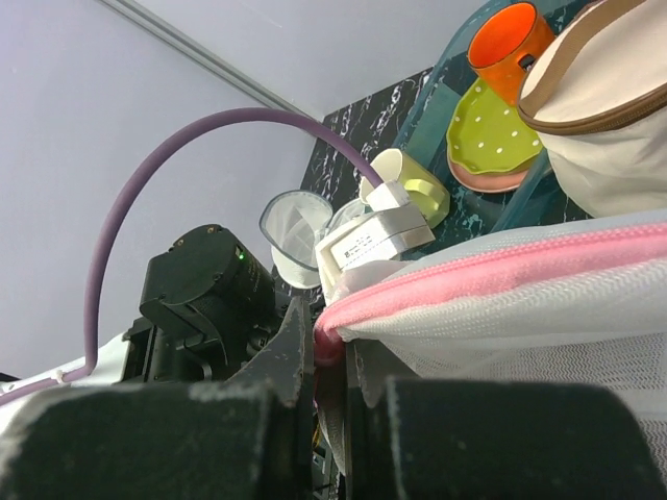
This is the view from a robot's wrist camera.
What's the range from the camera to point (x=368, y=149)?
811 millimetres
What's the range from the camera to point (x=162, y=322)?
238 millimetres
What's the range from the camera to point (x=158, y=350)?
268 millimetres
